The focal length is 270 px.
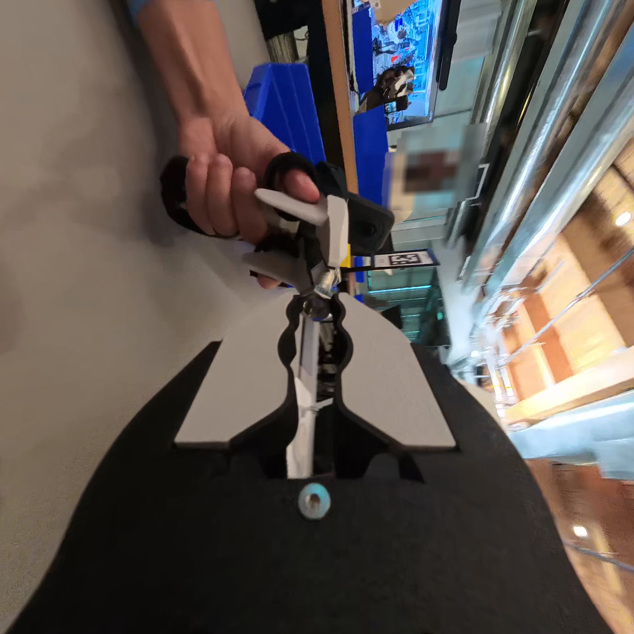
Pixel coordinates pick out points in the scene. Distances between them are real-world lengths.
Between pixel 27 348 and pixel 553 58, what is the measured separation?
4.11 metres

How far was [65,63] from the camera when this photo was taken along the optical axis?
16.2 cm

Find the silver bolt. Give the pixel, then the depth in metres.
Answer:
(326,278), 0.147 metres

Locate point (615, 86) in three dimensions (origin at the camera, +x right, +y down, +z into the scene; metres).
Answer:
(2.270, -1.759, 2.026)

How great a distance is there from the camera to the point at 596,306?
2.77 meters

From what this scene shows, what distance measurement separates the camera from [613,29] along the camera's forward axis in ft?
8.38

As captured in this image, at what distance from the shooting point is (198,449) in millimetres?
62

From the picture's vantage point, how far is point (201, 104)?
0.21 meters

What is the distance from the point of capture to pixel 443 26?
2763 mm

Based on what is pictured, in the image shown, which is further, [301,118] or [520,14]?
[520,14]

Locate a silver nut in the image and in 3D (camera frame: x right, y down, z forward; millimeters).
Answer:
[314,310], at (-1, -3, 132)

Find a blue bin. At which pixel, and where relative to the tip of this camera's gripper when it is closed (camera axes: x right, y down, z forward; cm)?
(284, 103), offset (-5.1, -33.2, 28.2)

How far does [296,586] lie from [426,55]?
434.5cm

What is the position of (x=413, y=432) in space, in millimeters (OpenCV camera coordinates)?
(24, 28, 65)

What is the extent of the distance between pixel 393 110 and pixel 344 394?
4357mm

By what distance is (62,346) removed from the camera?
150mm

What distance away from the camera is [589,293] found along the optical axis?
2850mm

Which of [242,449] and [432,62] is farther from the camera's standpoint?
[432,62]

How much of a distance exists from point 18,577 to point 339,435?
7.07 inches

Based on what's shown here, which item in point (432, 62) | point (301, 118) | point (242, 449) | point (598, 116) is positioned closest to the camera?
point (242, 449)
